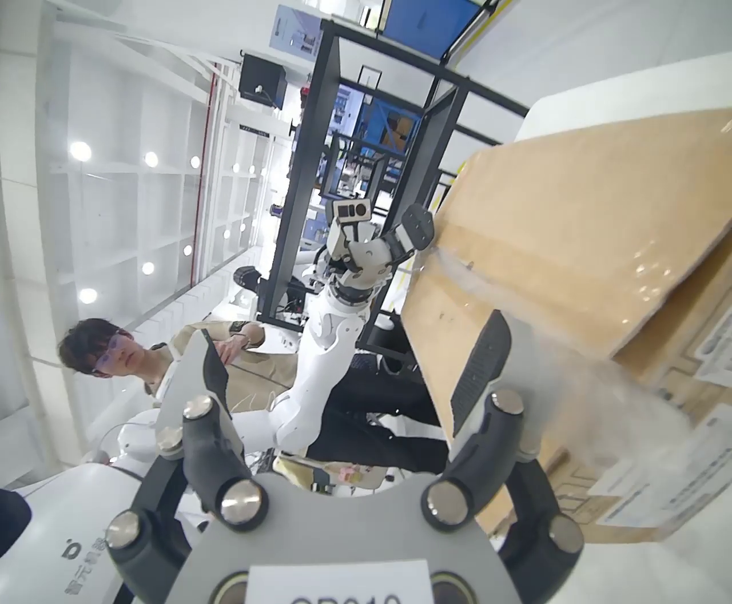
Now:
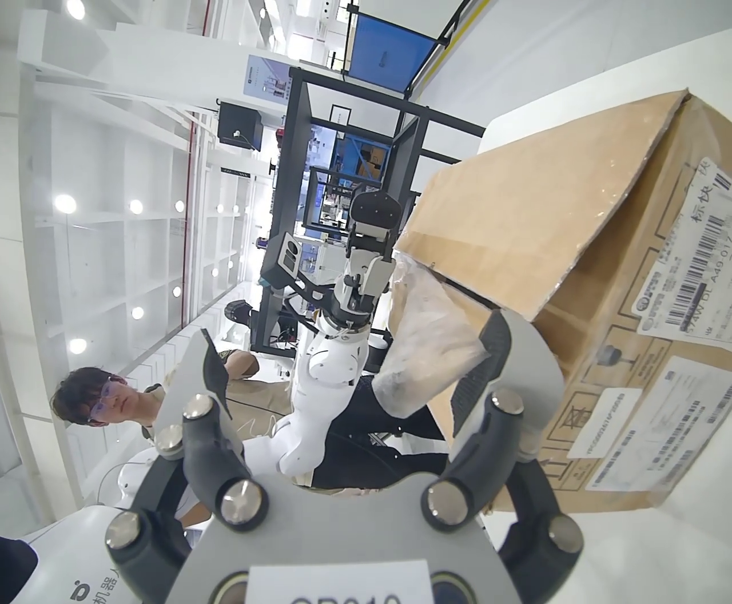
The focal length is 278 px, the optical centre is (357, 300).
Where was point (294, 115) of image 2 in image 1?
[321, 74]
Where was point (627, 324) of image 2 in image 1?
[687, 367]
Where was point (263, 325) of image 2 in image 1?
[271, 294]
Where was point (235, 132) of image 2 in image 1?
[257, 88]
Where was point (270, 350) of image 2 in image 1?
[276, 322]
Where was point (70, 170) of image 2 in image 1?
[87, 116]
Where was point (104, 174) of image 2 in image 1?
[121, 122]
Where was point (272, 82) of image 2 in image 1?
[300, 36]
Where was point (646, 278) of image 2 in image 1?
[719, 320]
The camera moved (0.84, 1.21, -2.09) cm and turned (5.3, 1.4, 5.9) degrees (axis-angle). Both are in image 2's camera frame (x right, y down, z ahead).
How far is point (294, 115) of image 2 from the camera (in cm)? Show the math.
Match in image 1: (321, 74)
Lens distortion: too large to triangulate
Depth: about 66.2 cm
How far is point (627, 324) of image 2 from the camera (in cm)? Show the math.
Match in image 1: (687, 367)
Lens distortion: too large to triangulate
Depth: about 12.6 cm
